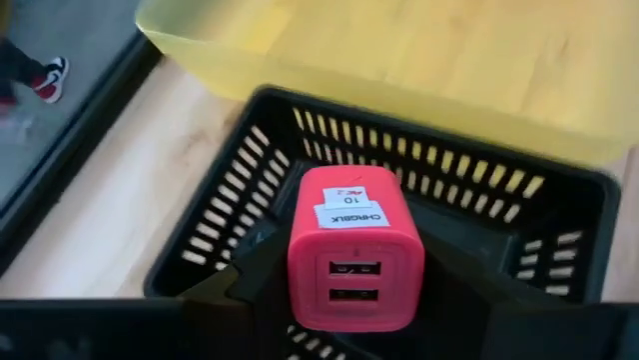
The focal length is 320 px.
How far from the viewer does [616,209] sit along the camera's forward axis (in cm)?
10.7

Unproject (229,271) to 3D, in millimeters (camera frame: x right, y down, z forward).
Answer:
(-21, 20, 72)

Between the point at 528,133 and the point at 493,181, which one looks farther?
the point at 493,181

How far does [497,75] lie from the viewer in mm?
196

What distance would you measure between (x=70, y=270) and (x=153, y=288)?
0.416 ft

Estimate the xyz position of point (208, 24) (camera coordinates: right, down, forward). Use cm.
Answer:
(-8.3, -11.6, 23.4)

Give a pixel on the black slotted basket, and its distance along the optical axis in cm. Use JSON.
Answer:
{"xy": [250, 209], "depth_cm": 17.9}

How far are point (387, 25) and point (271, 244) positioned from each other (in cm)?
20.2

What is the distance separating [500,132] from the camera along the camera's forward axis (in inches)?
4.73

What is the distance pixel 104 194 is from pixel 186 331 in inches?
9.48

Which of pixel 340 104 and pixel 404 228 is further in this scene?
pixel 340 104

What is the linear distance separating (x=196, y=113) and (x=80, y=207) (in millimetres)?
108

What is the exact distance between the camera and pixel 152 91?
10.27 inches

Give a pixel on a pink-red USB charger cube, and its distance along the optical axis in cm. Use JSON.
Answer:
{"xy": [355, 249], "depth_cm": 7.7}

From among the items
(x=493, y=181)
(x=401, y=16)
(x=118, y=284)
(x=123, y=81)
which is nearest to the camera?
(x=493, y=181)

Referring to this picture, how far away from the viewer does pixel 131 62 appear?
0.257 metres

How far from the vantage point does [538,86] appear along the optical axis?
0.187 m

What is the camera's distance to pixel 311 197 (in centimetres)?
9.2

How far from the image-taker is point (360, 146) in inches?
6.34
